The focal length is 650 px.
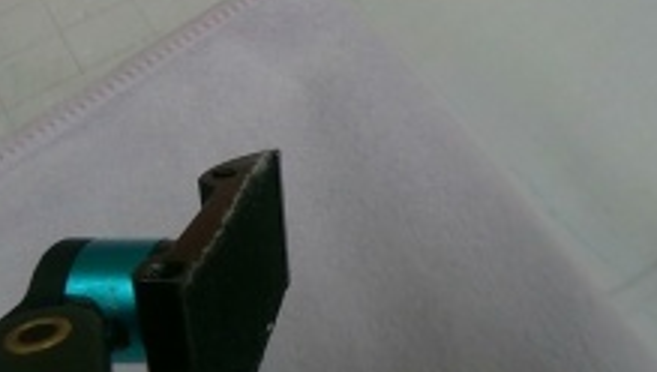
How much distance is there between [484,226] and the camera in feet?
0.521

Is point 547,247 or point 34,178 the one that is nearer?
point 547,247

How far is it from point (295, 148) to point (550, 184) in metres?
0.068

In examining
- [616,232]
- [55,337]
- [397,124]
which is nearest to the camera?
[55,337]

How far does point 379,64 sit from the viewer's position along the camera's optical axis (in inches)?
7.40

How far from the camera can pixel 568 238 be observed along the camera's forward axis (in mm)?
154

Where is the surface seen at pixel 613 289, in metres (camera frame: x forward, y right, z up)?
(0.146, 0.067, -0.024)

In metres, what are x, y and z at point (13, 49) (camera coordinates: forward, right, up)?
(0.211, -0.095, 0.042)

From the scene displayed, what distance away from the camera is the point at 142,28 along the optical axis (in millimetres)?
208

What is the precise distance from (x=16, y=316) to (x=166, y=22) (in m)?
0.150

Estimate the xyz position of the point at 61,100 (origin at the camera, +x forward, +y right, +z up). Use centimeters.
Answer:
(19.8, -7.6, 2.5)

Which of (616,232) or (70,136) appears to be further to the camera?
(70,136)

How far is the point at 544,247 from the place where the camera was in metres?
0.154

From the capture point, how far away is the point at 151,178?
18.0cm

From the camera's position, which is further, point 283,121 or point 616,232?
point 283,121

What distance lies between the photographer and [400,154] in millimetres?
172

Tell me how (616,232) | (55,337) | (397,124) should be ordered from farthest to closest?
(397,124) → (616,232) → (55,337)

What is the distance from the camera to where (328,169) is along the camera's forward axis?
6.83 inches

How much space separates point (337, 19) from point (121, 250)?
0.438 feet

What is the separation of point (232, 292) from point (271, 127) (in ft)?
0.341

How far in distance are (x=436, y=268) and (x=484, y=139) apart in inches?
1.53

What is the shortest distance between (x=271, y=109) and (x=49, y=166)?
0.062 meters

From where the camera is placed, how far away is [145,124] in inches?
7.47
